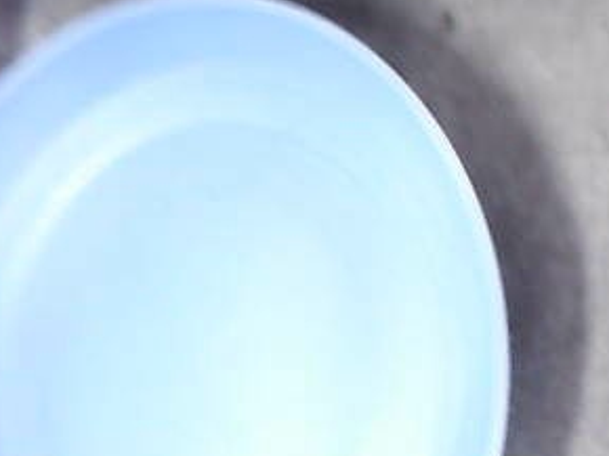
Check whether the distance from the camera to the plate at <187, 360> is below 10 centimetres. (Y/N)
N
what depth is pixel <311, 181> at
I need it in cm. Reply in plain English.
In camera coordinates, pixel <311, 181> has a depth of 25 centimetres.
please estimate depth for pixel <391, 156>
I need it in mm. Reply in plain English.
The depth of pixel <391, 156> is 243 millimetres.
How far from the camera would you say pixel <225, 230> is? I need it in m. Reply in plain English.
In camera coordinates, pixel <225, 230> has a depth of 0.27 metres.
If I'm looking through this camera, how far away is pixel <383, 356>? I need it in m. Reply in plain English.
In this image, the depth of pixel <383, 356> is roughly 0.23 metres.
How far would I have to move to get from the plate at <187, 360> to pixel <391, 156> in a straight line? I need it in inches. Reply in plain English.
As the crow flies, the plate at <187, 360> to pixel <391, 156> is 3 inches.
